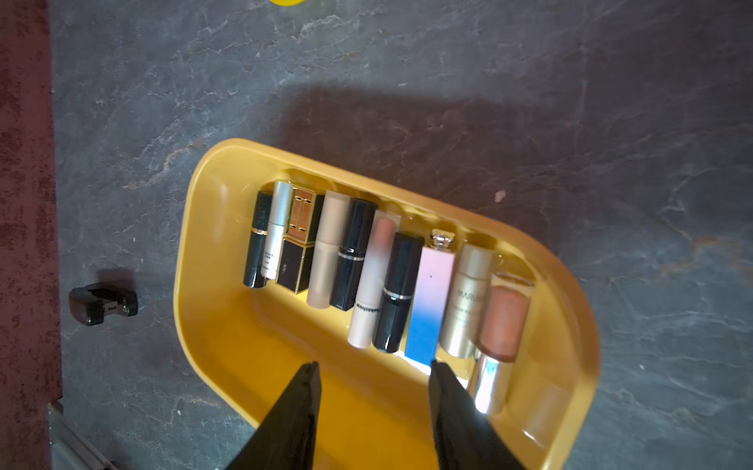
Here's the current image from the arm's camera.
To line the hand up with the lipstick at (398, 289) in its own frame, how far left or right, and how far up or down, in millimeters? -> Right 17 mm, down 23 mm.
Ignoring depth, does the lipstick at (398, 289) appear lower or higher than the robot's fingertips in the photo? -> Higher.
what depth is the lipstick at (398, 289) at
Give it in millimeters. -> About 174 mm.
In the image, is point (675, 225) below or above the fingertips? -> Above.
